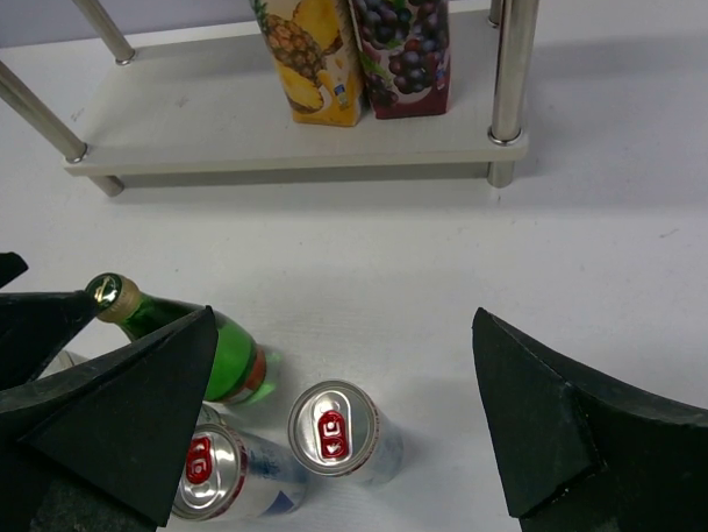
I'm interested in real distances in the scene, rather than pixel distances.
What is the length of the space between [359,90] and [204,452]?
333 millimetres

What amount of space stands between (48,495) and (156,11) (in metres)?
0.788

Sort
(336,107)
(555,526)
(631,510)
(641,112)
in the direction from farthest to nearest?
(641,112), (336,107), (555,526), (631,510)

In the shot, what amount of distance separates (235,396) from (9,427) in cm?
32.5

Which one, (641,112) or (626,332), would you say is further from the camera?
(641,112)

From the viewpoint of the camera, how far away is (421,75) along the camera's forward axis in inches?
15.38

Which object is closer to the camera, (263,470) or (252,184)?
(263,470)

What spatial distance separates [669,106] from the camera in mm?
463

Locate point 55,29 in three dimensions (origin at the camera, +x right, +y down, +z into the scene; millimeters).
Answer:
(-486, -384, 742)

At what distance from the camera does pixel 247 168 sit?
0.467 metres

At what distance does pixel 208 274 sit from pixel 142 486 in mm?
397

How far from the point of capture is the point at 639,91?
1.573 ft

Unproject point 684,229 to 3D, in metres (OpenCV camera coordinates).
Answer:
(0.294, -0.032, 0.400)

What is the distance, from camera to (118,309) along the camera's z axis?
0.263m

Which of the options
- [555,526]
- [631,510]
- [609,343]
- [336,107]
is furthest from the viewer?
[336,107]

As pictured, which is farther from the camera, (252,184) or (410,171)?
(252,184)

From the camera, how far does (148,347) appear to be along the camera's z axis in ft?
0.358

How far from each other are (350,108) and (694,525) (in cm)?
42.4

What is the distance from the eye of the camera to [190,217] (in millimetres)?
525

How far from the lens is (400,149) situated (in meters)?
0.424

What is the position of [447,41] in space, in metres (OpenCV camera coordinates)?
(0.077, -0.187, 0.379)

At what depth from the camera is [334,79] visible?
1.318 feet

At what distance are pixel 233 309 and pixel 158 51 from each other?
35.8 cm
